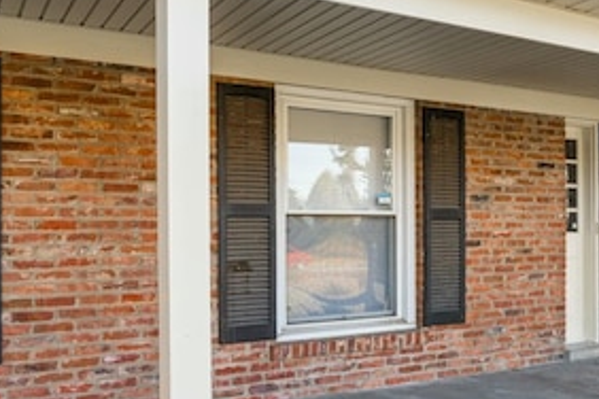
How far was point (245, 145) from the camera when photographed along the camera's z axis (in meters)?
4.60

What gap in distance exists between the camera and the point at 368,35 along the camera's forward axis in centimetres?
399

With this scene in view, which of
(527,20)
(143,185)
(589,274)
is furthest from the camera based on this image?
(589,274)

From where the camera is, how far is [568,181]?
248 inches

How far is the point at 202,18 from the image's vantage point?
2667 mm

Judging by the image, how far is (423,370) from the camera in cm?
520

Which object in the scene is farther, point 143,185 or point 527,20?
point 143,185

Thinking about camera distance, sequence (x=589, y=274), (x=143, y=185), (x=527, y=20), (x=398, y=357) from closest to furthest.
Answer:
(x=527, y=20)
(x=143, y=185)
(x=398, y=357)
(x=589, y=274)

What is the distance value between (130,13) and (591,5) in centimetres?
244

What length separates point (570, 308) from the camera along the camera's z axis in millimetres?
6159

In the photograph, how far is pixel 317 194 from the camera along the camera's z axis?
499 cm

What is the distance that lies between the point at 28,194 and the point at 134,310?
3.03 ft

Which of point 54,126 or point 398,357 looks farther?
point 398,357

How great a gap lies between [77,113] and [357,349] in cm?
248

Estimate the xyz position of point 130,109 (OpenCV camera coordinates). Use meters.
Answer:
(-1.03, -0.55, 4.30)

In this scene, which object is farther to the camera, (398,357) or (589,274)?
(589,274)

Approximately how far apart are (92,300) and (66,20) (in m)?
1.61

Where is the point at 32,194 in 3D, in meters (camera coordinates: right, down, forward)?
(-1.51, -0.02, 4.02)

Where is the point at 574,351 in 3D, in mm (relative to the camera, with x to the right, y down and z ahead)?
(2461, 1360, 5908)

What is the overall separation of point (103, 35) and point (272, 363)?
2.36 meters

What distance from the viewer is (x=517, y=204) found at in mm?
5752

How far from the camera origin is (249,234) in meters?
4.59

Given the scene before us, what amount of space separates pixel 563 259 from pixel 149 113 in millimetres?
3842
